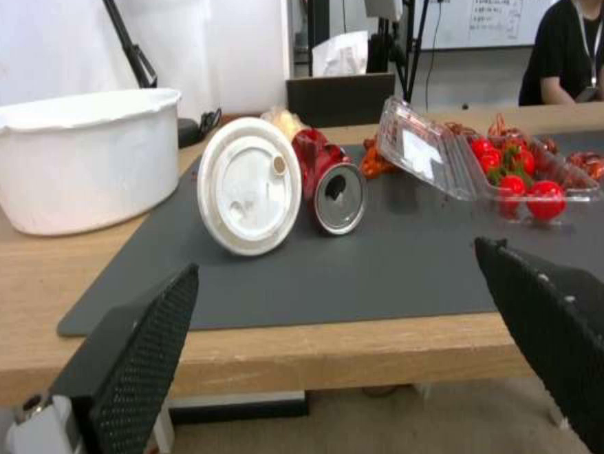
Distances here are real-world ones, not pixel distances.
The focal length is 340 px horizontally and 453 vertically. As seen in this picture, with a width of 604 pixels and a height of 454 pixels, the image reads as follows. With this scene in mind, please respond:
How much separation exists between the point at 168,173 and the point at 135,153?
5.9 centimetres

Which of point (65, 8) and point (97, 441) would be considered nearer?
point (97, 441)

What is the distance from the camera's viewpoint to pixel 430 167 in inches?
14.75

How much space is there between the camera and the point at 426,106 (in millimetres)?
2758

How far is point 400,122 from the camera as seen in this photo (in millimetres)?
455

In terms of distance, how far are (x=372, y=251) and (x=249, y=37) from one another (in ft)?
1.836

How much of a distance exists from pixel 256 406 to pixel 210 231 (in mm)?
970

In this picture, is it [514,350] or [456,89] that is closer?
[514,350]

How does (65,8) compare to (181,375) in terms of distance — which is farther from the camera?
(65,8)

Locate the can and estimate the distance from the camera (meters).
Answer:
[335, 190], 0.317 meters

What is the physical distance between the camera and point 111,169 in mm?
347

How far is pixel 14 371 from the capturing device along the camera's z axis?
8.28 inches

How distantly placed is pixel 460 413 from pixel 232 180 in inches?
44.67

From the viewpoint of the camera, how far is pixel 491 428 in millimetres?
1059

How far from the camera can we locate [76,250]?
0.333 meters

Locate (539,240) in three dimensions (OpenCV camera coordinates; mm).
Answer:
(216, 9, 298)

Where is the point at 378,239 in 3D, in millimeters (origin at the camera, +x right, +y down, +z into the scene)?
(71, 9, 312)

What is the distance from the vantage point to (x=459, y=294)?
0.240 metres
